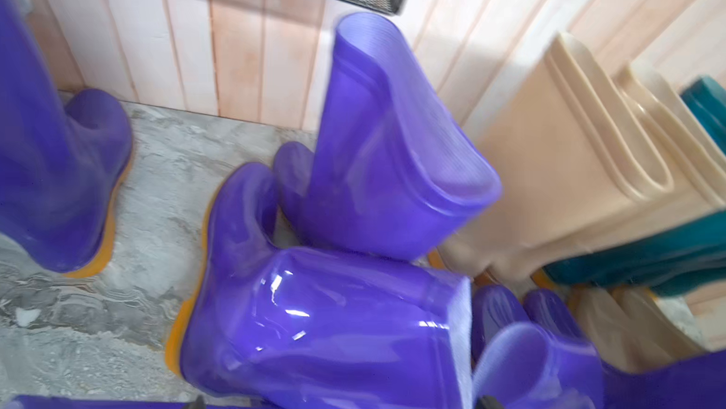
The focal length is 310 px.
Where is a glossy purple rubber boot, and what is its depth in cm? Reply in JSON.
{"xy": [330, 332], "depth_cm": 23.9}
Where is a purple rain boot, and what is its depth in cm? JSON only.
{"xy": [20, 163], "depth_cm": 23.0}
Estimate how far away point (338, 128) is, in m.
0.23
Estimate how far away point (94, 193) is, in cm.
32.2
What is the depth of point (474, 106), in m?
0.53
